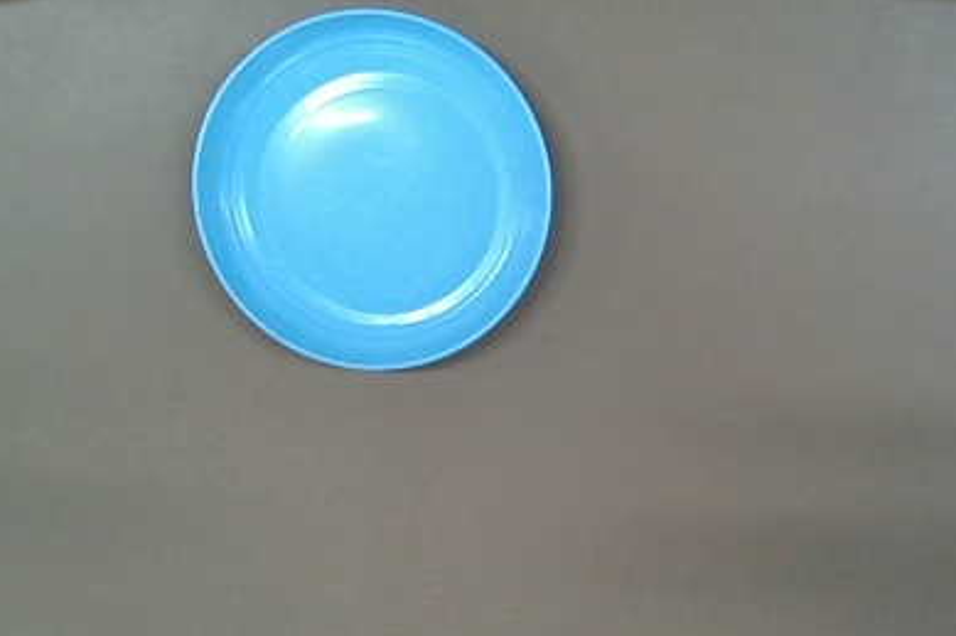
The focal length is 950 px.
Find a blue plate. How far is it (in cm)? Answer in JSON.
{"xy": [374, 190], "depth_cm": 54.4}
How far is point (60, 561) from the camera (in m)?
0.586
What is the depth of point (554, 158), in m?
0.549
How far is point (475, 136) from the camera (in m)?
0.540
